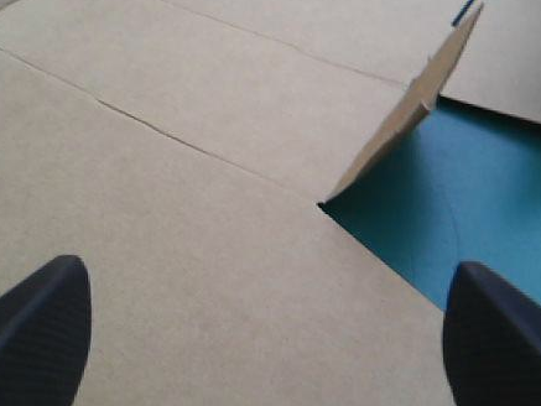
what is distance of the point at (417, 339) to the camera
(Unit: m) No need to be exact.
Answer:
0.26
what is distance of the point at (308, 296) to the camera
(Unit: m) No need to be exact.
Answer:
0.27
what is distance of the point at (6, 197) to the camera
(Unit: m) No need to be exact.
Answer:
0.32
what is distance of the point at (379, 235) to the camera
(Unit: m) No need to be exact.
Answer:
0.29
